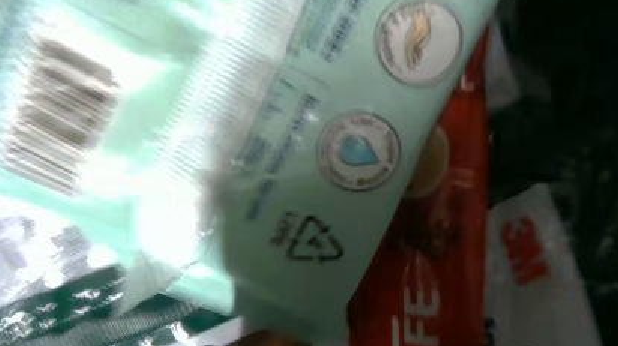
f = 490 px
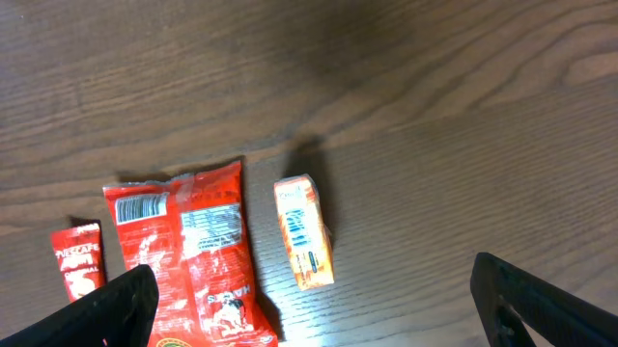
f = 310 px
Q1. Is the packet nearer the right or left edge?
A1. Left.

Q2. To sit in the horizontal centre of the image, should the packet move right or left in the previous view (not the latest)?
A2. Left.

